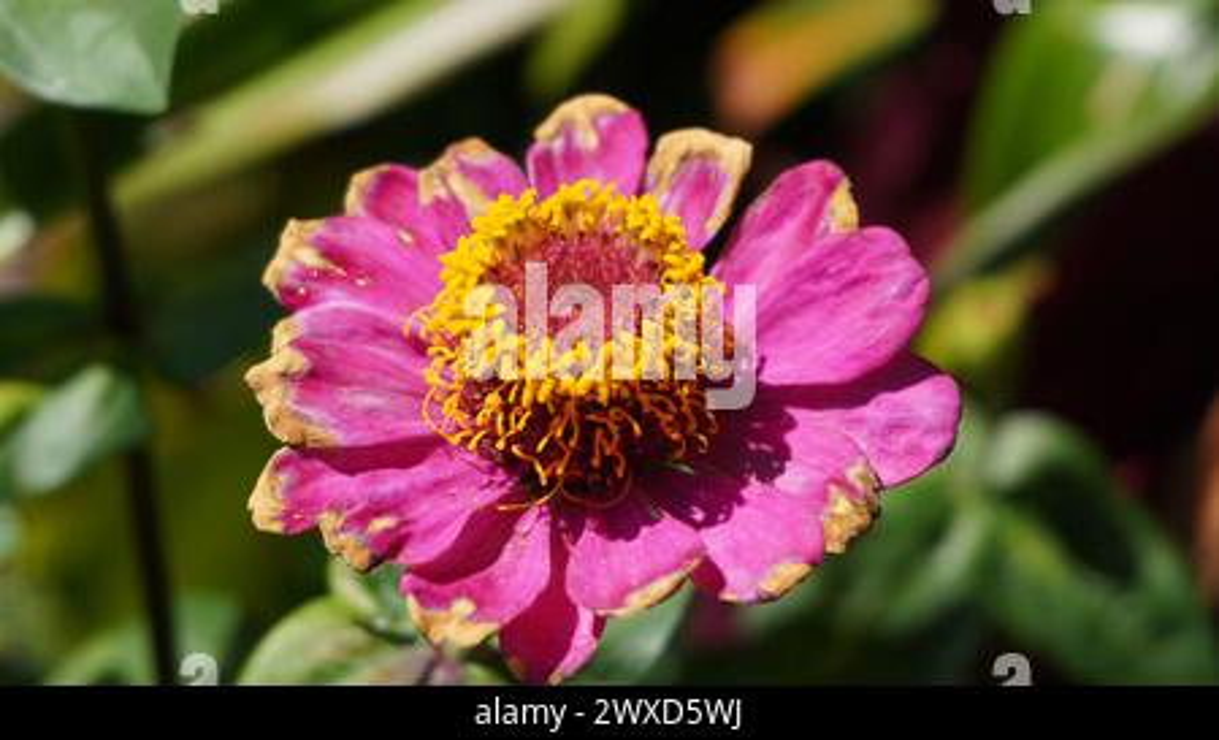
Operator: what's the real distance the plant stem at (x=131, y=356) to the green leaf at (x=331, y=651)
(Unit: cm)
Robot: 5.7 centimeters
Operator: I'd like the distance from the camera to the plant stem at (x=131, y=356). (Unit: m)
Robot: 0.318 meters
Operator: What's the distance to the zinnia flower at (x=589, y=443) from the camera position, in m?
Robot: 0.257 meters
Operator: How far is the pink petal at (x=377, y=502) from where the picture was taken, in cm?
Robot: 24.7 centimeters
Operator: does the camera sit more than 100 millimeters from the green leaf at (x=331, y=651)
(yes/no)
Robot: Yes
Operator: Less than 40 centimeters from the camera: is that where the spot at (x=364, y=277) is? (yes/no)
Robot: Yes
